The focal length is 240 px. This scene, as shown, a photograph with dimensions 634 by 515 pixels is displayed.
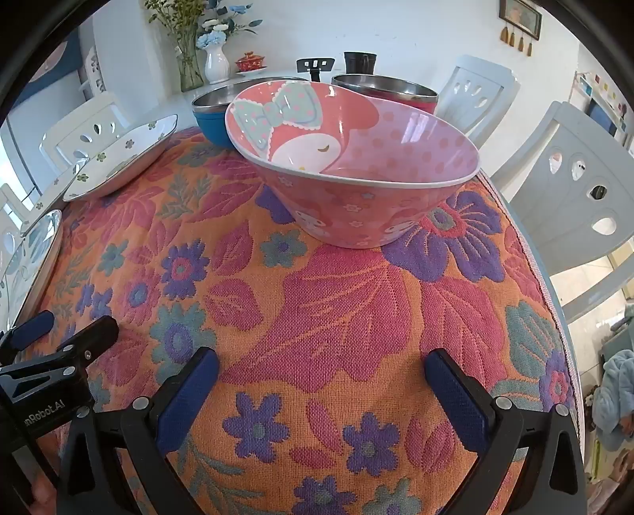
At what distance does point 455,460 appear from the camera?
3.18 inches

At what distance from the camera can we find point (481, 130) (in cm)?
42.3

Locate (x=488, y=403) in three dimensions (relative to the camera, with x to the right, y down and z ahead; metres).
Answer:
(0.057, 0.042, 0.060)

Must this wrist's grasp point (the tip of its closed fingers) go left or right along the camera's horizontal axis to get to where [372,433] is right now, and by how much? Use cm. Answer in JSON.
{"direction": "right", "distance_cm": 2.3}

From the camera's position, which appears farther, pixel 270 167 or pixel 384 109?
pixel 384 109

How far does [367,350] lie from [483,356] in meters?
0.07

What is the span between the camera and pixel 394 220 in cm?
10.1

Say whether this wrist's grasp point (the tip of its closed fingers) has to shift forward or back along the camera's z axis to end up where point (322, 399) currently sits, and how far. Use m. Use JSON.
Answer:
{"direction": "back", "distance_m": 0.027}

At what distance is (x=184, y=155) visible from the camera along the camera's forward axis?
0.774ft

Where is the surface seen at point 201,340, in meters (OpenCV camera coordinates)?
(-0.063, 0.032, 0.117)

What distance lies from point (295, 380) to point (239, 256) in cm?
8.3

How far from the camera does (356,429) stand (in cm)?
9.4

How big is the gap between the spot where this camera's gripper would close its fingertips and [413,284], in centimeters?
6.4

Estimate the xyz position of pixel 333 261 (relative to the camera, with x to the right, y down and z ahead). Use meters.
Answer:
(0.009, -0.012, 0.144)

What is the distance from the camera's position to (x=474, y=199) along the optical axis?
0.18 m

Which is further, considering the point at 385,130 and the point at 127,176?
the point at 127,176

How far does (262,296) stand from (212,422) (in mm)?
73

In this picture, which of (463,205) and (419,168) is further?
(463,205)

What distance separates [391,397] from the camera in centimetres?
10.2

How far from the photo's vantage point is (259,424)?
95 millimetres

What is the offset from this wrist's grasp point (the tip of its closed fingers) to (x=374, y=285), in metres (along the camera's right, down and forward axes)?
(0.030, -0.034, 0.005)

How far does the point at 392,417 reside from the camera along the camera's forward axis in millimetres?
96

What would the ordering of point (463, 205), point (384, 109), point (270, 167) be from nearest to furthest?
point (270, 167) → point (384, 109) → point (463, 205)

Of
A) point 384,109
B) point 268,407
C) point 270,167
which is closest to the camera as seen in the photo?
point 270,167

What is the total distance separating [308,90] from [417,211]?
13.6cm

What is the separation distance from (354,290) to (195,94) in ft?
2.68

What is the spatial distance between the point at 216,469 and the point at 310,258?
0.419 feet
